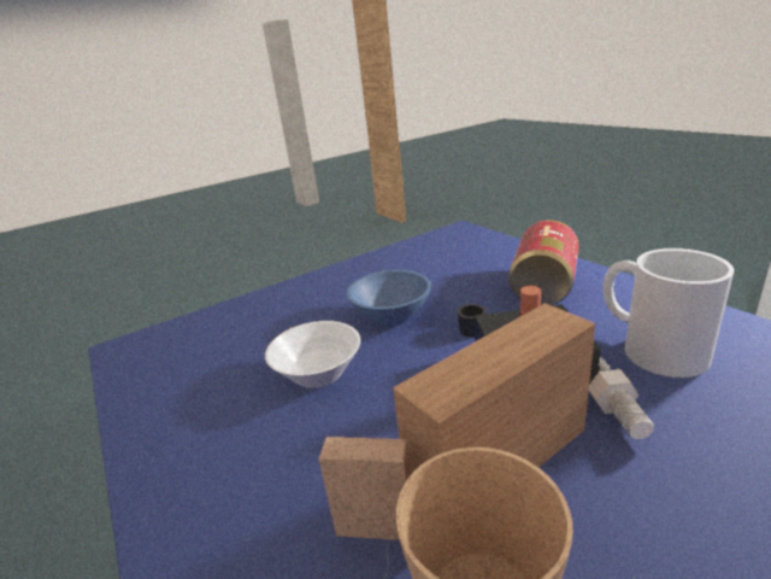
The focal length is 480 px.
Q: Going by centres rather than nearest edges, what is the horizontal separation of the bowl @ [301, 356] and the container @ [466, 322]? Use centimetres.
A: Roughly 18.0 cm.
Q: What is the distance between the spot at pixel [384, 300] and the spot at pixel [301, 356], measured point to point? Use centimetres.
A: Roughly 14.0 cm.
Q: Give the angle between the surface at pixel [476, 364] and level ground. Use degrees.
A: Roughly 0°.
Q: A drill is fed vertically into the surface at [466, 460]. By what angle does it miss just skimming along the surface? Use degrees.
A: Roughly 4°.
